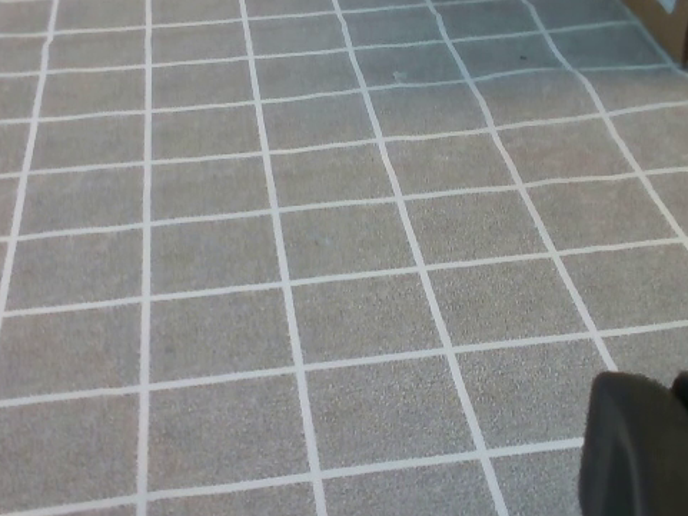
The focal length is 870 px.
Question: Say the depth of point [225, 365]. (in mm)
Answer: 274mm

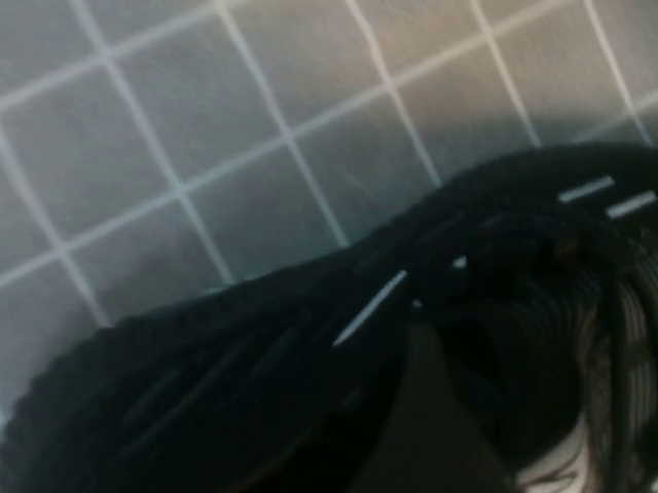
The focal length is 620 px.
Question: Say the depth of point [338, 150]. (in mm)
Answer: 205mm

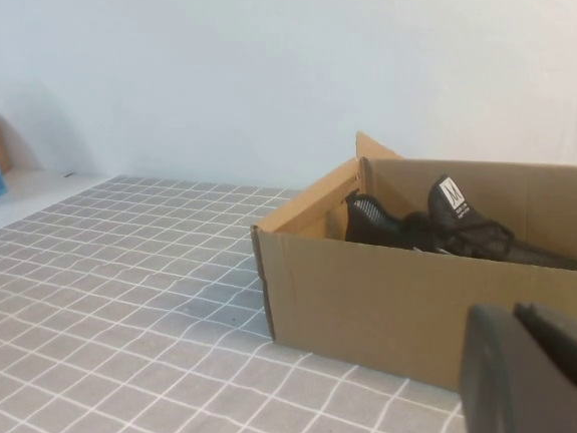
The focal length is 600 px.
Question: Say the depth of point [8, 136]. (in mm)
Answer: 1292mm

